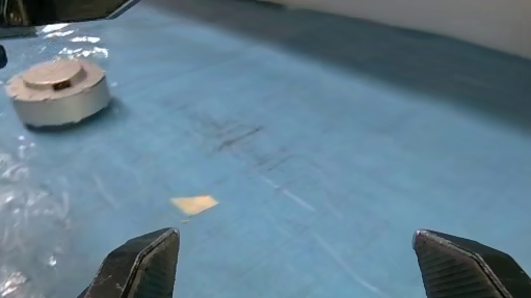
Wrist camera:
the motor housing measured width - 8.9 cm
closer to viewer the small tan scrap vs the motor housing - the small tan scrap
